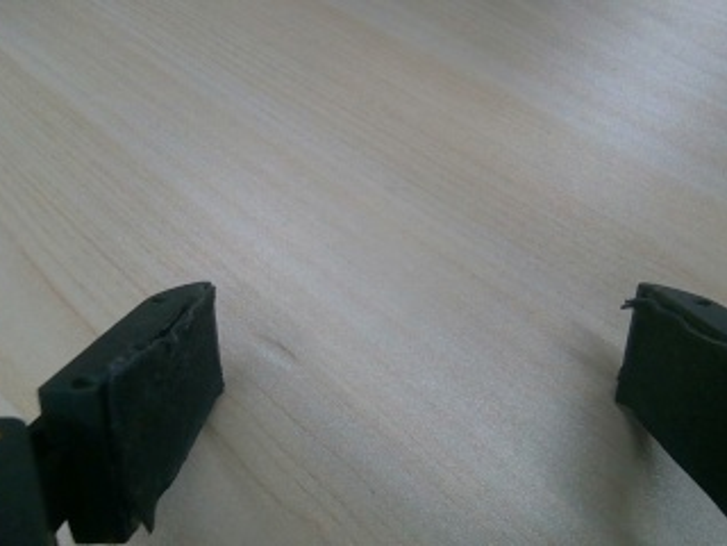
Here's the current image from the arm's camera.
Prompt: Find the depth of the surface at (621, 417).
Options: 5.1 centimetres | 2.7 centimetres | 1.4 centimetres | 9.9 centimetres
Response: 9.9 centimetres

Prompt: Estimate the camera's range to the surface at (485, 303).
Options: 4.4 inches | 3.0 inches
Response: 4.4 inches

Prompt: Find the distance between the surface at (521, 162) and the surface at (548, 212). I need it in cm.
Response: 1.7 centimetres.

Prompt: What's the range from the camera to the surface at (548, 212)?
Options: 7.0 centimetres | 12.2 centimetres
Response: 12.2 centimetres

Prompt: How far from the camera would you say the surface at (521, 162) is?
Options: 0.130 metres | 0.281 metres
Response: 0.130 metres

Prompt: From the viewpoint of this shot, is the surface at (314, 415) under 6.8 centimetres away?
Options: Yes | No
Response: No

